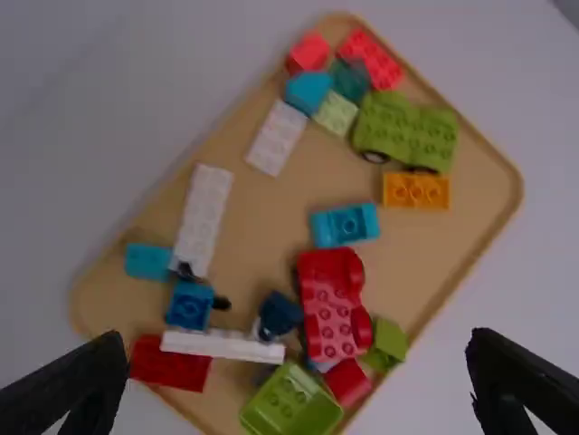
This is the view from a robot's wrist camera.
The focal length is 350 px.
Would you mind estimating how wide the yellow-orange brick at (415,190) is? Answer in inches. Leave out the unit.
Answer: 1.2
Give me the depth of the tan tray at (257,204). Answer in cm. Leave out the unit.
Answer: 32.6
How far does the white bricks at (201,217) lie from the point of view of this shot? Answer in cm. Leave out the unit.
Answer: 31.4
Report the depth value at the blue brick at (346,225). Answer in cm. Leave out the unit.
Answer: 31.7
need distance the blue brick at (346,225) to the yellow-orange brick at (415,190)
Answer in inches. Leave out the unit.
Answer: 2.9
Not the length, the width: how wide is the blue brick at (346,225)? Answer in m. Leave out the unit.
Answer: 0.035
